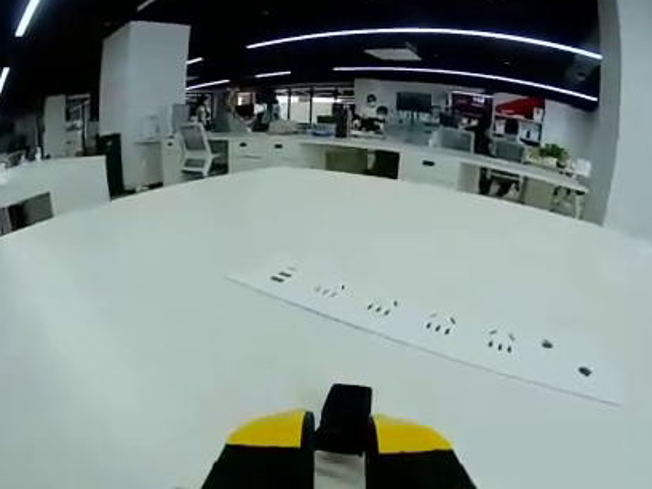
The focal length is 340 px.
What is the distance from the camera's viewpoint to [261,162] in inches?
106.35

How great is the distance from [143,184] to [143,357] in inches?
171.06

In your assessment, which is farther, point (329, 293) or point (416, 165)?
point (416, 165)

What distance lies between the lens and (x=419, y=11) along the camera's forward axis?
3380 millimetres

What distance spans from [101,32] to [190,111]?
2.232 metres

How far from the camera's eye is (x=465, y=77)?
14.628ft

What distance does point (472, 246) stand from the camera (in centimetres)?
36.4

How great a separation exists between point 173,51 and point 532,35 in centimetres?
457.2

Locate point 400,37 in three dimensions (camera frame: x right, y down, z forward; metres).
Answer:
(1.020, -3.003, 4.135)

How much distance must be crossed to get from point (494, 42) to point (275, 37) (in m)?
3.178

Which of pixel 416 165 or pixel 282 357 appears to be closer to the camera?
pixel 282 357

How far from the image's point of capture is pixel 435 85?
4.599 metres

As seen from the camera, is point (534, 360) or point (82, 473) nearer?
point (82, 473)

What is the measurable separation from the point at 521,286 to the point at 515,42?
4.721 metres

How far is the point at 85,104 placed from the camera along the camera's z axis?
155.06 inches

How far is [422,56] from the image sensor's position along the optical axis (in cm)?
450.7

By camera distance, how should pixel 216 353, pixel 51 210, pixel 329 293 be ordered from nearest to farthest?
pixel 216 353, pixel 329 293, pixel 51 210

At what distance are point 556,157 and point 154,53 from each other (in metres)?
5.316

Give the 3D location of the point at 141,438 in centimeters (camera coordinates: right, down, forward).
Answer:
(-8.4, 8.4, 11.7)

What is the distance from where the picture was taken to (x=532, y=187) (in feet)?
11.496

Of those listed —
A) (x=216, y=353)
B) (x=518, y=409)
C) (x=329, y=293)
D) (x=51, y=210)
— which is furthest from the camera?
(x=51, y=210)

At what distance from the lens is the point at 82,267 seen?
282 mm

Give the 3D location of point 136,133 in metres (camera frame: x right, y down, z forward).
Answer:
(-2.372, -1.436, 3.625)
